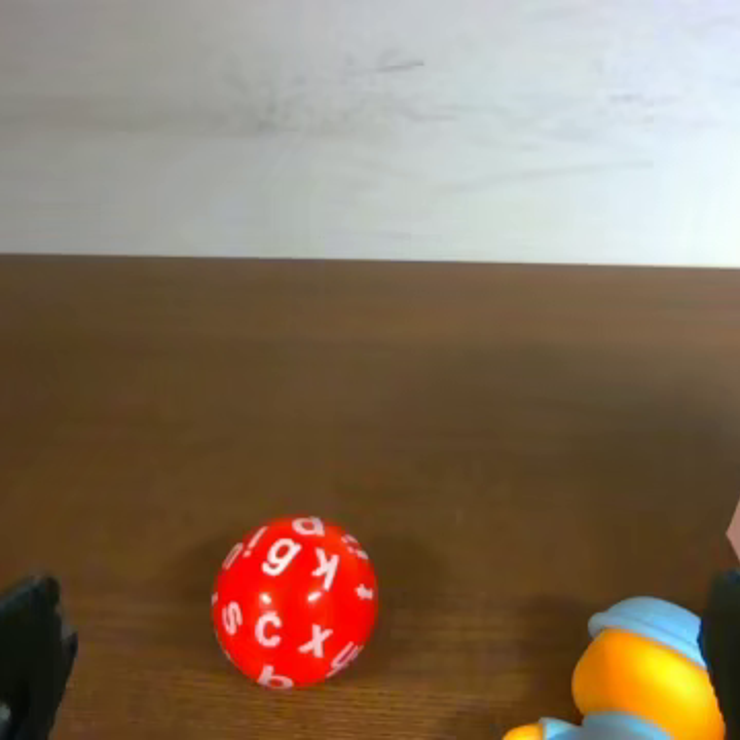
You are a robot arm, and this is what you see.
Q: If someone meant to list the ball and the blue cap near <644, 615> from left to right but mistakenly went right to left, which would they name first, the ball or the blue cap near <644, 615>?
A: the blue cap
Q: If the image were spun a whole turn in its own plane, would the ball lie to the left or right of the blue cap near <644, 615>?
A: left
